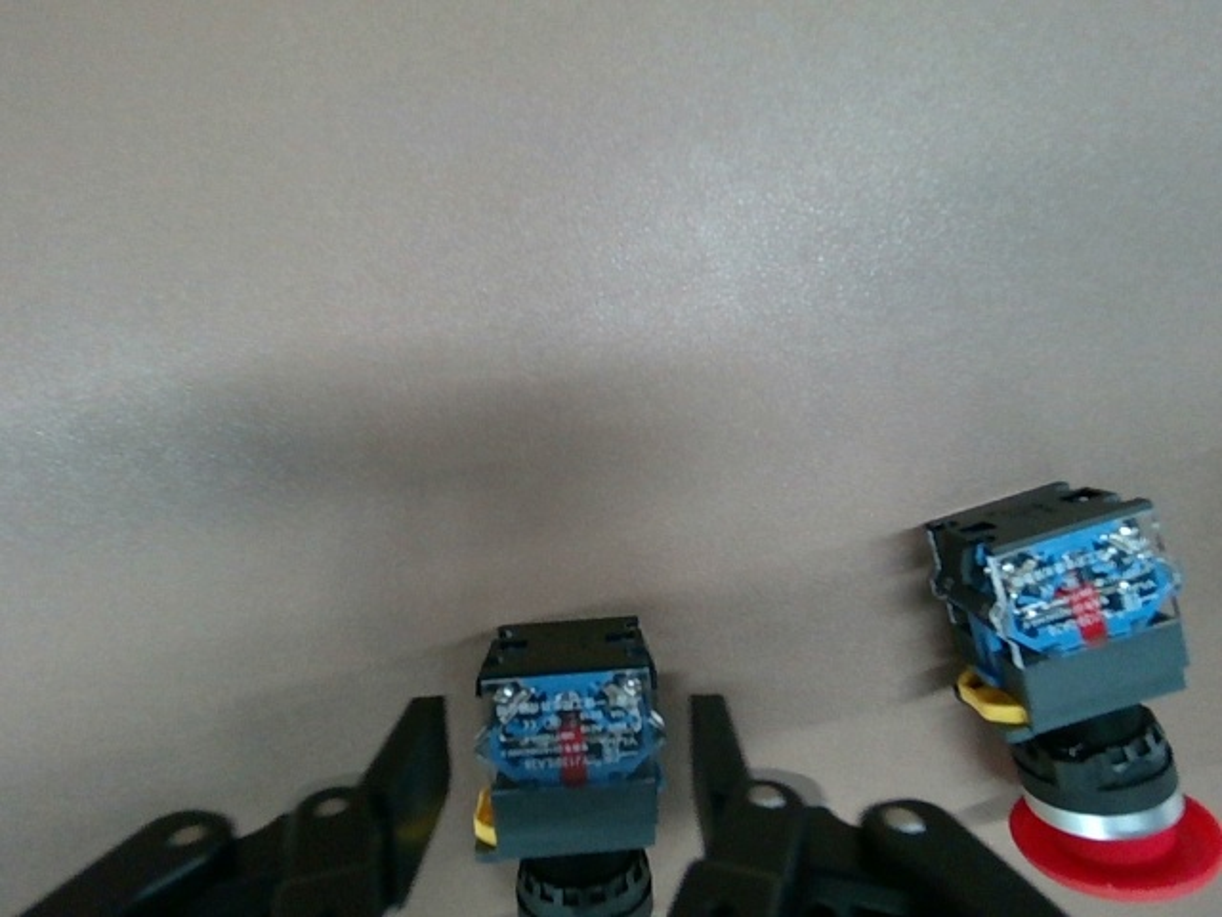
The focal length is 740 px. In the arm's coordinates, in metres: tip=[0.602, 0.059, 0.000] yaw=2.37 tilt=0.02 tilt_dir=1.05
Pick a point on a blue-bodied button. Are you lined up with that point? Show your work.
Blue-bodied button: pixel (568, 765)
Going straight down, the gripper lands at: (566, 730)
Offset right in the picture ≈ 0.001 m
Offset up in the picture ≈ 0.005 m, ignoring height (the point only appears below the landing spot because of the viewpoint)
Picture right, in the arm's axes = (cos(yaw), sin(yaw)) = (cos(2.37), sin(2.37)) = (-0.717, 0.697)
Picture up, in the arm's axes = (-sin(yaw), cos(yaw)) = (-0.697, -0.717)
Move = offset right × picture right + offset up × picture up = 0.001 × (-0.717, 0.697) + 0.005 × (-0.697, -0.717) = (-0.004, -0.003) m
Goal = tip + move = (0.602, 0.059) + (-0.004, -0.003) = (0.598, 0.056) m
Distance to move = √((-0.004)² + (-0.003)²) = 0.005 m
Lined up (within 0.02 m)? 0.005 < 0.02, so yes
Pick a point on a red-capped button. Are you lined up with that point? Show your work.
Red-capped button: pixel (1081, 648)
Going straight down, the gripper lands at: (566, 730)
Offset right in the picture ≈ 0.098 m
Offset up in the picture ≈ 0.027 m
Picture right, in the arm's axes = (cos(yaw), sin(yaw)) = (cos(2.37), sin(2.37)) = (-0.717, 0.697)
Picture up, in the arm's axes = (-sin(yaw), cos(yaw)) = (-0.697, -0.717)
Move = offset right × picture right + offset up × picture up = 0.098 × (-0.717, 0.697) + 0.027 × (-0.697, -0.717) = (-0.089, 0.049) m
Goal = tip + move = (0.602, 0.059) + (-0.089, 0.049) = (0.513, 0.108) m
Distance to move = √((-0.089)² + 0.049²) = 0.102 m
Lined up (within 0.02 m)? 0.102 ≥ 0.02, so no
